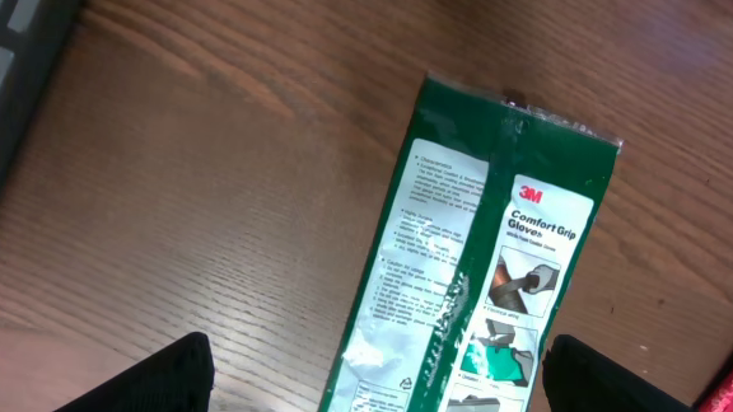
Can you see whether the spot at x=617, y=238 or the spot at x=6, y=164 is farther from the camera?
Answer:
the spot at x=617, y=238
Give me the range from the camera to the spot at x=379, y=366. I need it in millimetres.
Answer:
about 263 mm
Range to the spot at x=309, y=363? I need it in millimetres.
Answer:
about 270 mm
